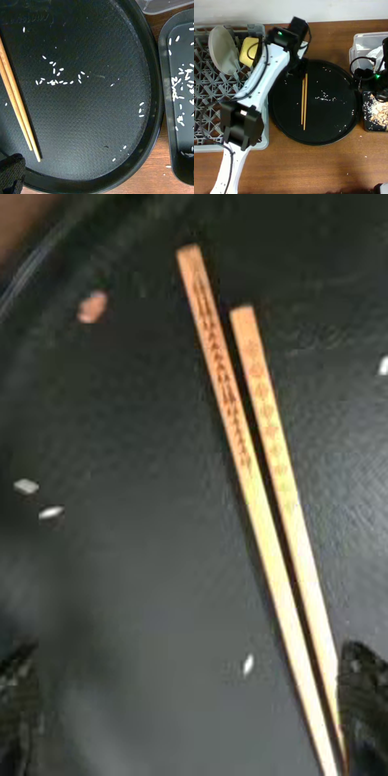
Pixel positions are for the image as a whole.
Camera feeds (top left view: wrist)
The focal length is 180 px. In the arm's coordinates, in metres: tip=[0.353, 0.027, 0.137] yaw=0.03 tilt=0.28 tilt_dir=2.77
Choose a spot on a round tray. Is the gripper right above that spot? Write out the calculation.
Round tray: at (99, 138)
Where the gripper would land: (138, 92)
Gap right in the image ~ -0.052 m
Gap up in the image ~ -0.075 m
Image right, in the arm's axes = (cos(yaw), sin(yaw)) = (cos(0.03), sin(0.03)) = (1.000, 0.030)
Image up, in the arm's axes = (-sin(yaw), cos(yaw)) = (-0.030, 1.000)
Move = gap right * image right + gap up * image up = -0.052 * (1.000, 0.030) + (-0.075) * (-0.030, 1.000) = (-0.050, -0.077) m
Goal = tip + move = (0.353, 0.027) + (-0.050, -0.077) = (0.303, -0.050) m
Length of the move = sqrt((-0.050)**2 + (-0.077)**2) = 0.092 m
Lined up (within 0.02 m)? 0.092 >= 0.02, so no
